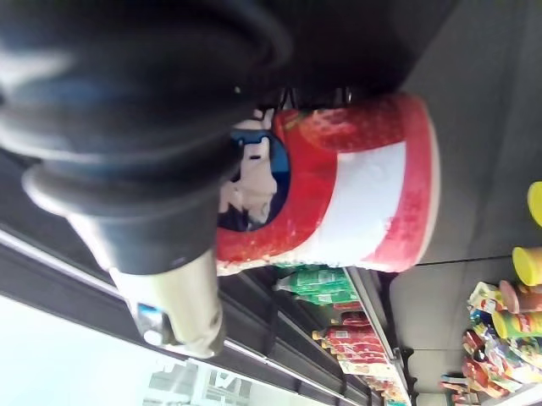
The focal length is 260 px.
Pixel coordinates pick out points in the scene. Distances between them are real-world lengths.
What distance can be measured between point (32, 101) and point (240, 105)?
2.25 inches

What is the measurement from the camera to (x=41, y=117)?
0.198 ft

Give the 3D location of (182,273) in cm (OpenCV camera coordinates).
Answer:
(-3.4, 2.6, 10.8)

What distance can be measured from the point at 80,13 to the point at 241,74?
0.176ft

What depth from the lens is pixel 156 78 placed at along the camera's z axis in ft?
0.207

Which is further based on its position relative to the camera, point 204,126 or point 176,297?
point 176,297

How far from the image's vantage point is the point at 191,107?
0.071 meters

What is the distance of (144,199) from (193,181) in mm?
15

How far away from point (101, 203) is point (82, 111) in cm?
2.4

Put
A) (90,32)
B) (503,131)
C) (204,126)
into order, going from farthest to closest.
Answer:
(503,131), (204,126), (90,32)

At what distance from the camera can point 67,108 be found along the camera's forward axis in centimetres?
6.1

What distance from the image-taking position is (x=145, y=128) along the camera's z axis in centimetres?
6.4

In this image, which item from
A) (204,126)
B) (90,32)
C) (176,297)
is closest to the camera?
(90,32)

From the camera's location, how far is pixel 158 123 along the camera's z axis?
6.5 centimetres

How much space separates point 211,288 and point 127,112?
0.277ft

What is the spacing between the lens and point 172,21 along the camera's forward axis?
0.062 metres

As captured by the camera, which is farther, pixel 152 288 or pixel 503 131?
pixel 503 131

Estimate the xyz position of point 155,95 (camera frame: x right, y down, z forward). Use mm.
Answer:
(-27, -29, 64)

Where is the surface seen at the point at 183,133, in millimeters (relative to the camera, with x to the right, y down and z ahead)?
(-22, -22, 71)

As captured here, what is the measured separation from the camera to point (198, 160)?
80 millimetres

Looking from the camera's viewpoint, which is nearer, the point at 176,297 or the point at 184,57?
the point at 184,57

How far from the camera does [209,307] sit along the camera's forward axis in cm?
12.3
